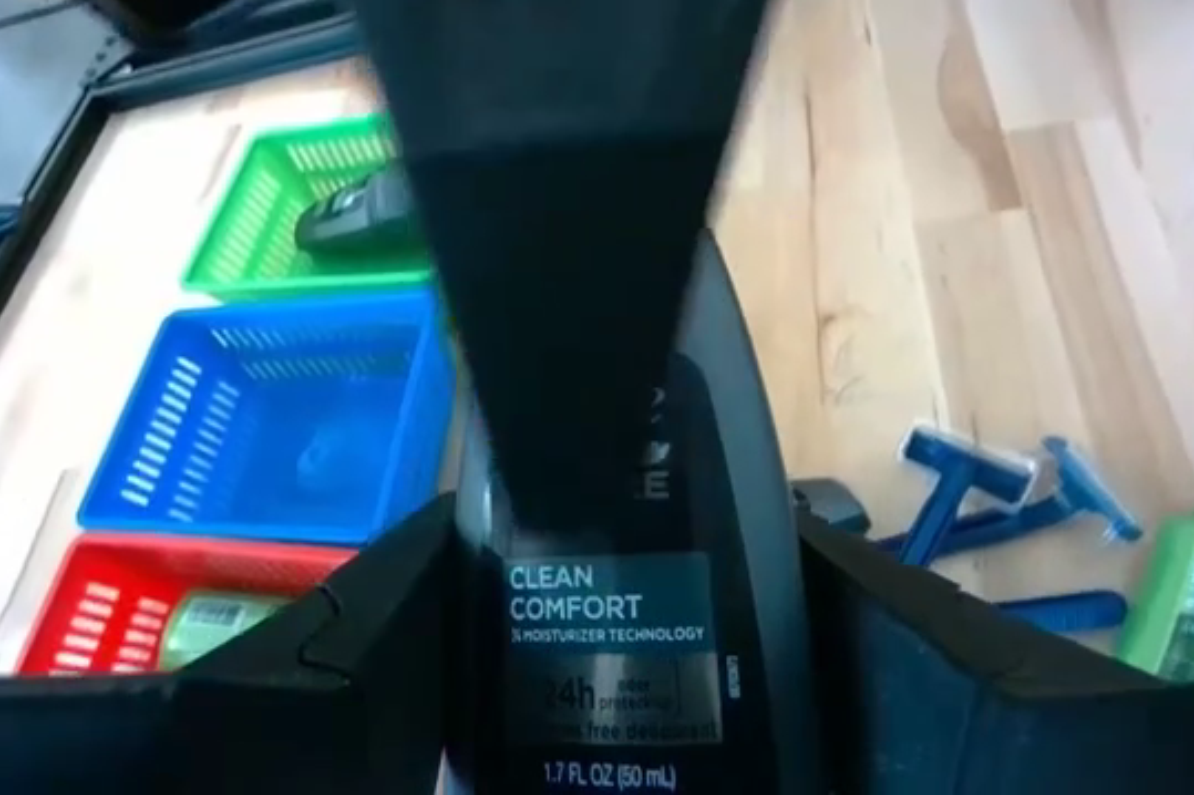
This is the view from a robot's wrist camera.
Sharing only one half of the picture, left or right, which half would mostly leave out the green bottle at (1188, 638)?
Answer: Left.
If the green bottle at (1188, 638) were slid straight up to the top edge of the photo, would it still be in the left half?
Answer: No.
